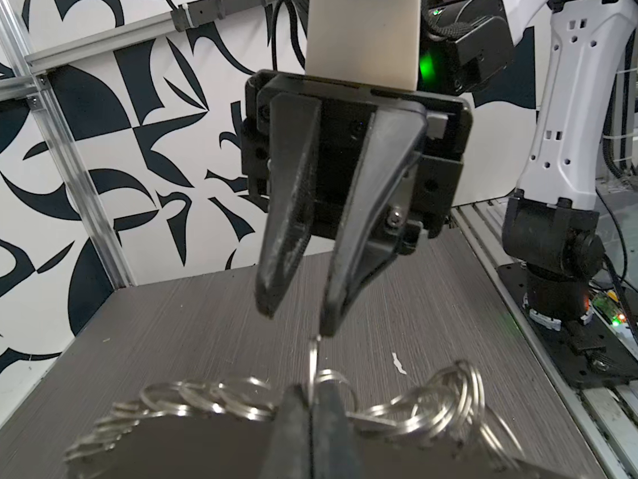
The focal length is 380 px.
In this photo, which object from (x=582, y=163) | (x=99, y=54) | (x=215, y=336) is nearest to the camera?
(x=582, y=163)

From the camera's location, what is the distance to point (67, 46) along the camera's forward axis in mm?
637

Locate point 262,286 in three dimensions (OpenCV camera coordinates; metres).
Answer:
(-0.018, 0.013, 0.120)

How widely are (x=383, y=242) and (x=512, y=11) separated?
0.742ft

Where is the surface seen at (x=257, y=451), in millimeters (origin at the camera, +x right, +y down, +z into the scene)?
(-50, 156, 324)

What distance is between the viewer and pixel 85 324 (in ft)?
2.524

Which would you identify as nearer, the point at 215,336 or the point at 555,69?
the point at 555,69

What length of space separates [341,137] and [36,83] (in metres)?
0.772

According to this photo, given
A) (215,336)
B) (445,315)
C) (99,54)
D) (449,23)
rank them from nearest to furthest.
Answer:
(449,23) < (445,315) < (215,336) < (99,54)

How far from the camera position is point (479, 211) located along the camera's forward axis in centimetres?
73.9

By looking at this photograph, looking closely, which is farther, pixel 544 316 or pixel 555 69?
pixel 544 316

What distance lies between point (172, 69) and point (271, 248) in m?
0.676

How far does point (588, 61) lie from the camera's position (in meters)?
0.369

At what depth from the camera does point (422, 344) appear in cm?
50.0

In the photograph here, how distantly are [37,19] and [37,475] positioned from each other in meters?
0.677

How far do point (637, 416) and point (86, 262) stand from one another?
880 millimetres

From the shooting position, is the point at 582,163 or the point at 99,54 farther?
the point at 99,54

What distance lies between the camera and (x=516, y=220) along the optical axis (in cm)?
43.1

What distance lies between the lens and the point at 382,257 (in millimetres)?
165

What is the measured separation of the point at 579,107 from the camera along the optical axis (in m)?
0.379

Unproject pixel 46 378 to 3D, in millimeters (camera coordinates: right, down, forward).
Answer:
(-431, 202, 616)

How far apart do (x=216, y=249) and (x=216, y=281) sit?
0.342 feet

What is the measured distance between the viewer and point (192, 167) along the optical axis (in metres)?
0.755
